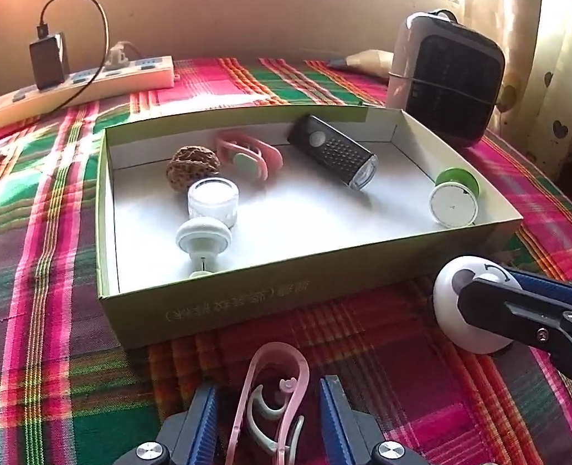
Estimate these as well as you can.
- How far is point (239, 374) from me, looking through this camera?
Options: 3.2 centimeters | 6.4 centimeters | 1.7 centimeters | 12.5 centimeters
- 12.5 centimeters
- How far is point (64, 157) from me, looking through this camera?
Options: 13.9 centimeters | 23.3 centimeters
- 23.3 centimeters
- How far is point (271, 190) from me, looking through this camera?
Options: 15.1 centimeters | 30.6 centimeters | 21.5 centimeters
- 21.5 centimeters
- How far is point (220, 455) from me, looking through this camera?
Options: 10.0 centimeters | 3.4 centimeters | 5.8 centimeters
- 10.0 centimeters
